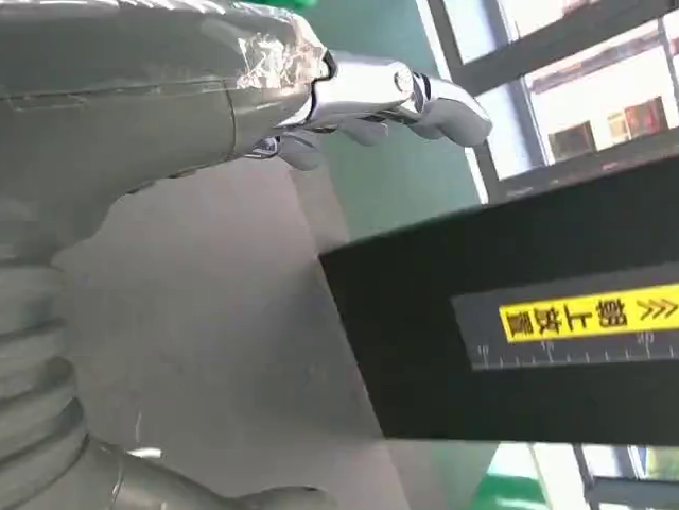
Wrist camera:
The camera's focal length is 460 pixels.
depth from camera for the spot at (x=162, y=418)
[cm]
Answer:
23.9 cm
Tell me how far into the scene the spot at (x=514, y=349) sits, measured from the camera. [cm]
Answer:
27.3 cm
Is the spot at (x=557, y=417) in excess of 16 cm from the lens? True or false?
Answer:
true
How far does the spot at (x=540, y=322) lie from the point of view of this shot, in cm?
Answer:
25.8 cm
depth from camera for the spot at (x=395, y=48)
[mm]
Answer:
541 mm
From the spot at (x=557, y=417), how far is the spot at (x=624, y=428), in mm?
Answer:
37 mm
